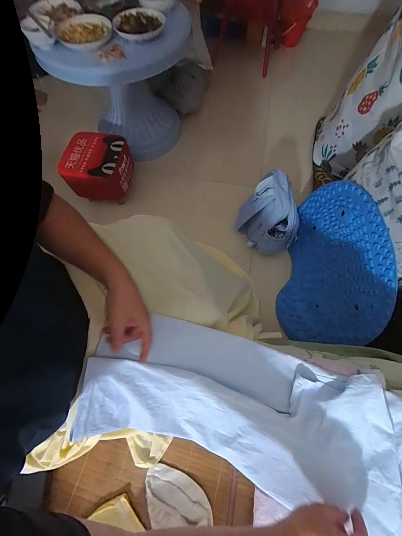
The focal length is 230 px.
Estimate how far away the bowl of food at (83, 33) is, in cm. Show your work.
Opposite edges: (55, 31), (112, 31)
Real size ≈ 21.0 cm
Size in pixels = 112 − 55 = 57 px
Depth = focal length × real size / size in pixels = 230 × 21.0 / 57 = 84.7 cm
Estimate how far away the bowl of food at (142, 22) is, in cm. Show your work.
Opposite edges: (112, 22), (164, 26)
Real size ≈ 19.2 cm
Size in pixels = √((164 − 112)² + (26 − 22)²) = 52 px
Depth = focal length × real size / size in pixels = 230 × 19.2 / 52 = 84.9 cm
